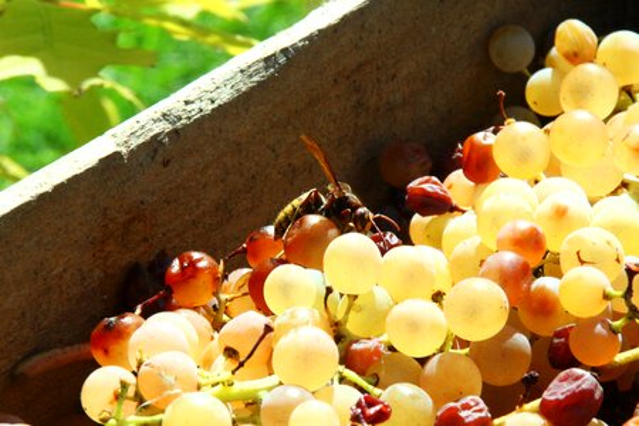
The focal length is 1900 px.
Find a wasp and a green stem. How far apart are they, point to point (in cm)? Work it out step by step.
Wasp: pixel (330, 202), depth ≈ 45.9 cm
Green stem: pixel (244, 389), depth ≈ 40.9 cm
Gap across the image ≈ 4.5 cm
Depth gap = 45.9 - 40.9 = 5.0 cm
Distance = sqrt(gap across the image^2 + depth gap^2) = sqrt(4.5^2 + 5.0^2) = 6.7 cm
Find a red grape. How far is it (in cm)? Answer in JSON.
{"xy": [193, 279], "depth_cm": 46.0}
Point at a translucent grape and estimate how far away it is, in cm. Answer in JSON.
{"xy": [306, 358], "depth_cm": 40.1}
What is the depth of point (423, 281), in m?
0.43
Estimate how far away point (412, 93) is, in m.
0.55
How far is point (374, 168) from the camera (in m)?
0.54
